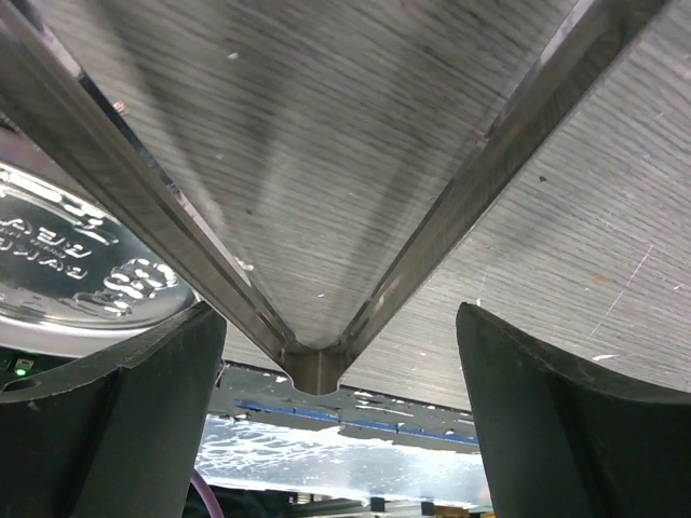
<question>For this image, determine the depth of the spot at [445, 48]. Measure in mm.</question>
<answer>~88 millimetres</answer>
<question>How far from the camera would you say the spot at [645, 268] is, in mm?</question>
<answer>~150 millimetres</answer>
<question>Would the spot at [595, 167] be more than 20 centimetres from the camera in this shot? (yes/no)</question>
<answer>No</answer>
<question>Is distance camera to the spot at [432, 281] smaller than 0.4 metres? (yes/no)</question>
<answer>Yes</answer>
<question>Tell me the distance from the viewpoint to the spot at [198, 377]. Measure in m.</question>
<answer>~0.124 metres</answer>
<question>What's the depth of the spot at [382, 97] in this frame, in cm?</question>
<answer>~9.8 centimetres</answer>
